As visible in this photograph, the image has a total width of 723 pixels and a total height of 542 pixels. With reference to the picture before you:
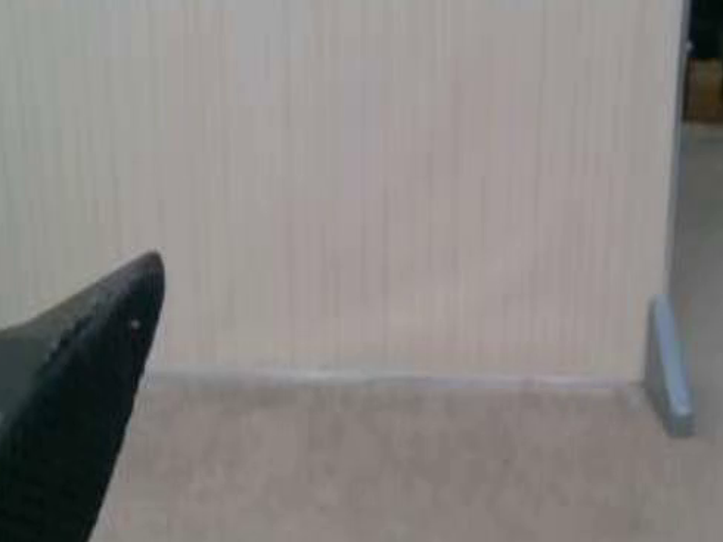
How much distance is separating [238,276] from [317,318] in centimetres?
12.8

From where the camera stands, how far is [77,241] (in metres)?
1.102

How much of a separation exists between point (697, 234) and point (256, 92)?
1.353 meters

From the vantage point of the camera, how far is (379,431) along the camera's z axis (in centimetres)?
98.7

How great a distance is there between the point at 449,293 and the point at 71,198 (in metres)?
0.566

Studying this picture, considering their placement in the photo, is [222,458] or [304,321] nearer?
[222,458]

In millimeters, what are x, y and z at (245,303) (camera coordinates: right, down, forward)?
(-175, 35, 1110)

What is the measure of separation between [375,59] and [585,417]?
0.485 meters

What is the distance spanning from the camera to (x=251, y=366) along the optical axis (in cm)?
113.5

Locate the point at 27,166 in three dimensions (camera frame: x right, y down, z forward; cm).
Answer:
(-48.4, -11.6, 107.8)

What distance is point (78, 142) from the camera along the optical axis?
3.492 feet

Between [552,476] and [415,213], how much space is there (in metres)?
0.346

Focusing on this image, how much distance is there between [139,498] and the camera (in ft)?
2.812

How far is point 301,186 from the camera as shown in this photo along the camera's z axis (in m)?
1.060

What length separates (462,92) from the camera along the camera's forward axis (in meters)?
1.010

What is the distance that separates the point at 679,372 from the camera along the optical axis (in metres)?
1.013

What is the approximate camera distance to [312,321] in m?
1.110

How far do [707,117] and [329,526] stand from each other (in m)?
3.283

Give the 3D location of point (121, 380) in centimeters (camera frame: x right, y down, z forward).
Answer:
(-3.6, 1.2, 11.3)
